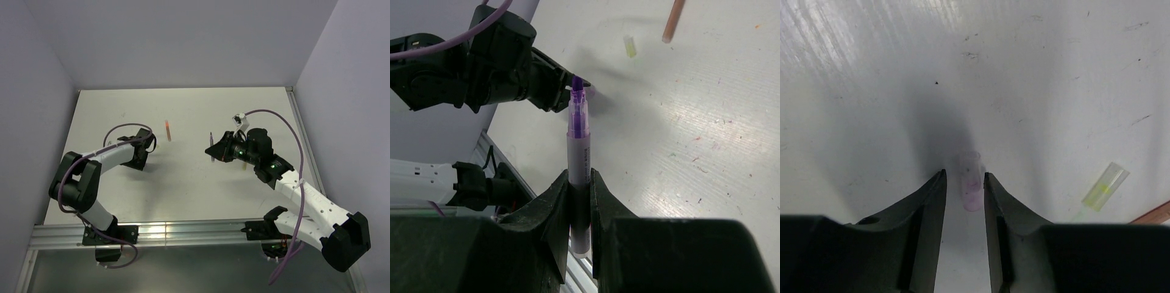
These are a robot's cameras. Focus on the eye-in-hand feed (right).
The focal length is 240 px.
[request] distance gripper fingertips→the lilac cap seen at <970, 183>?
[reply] 12 mm.
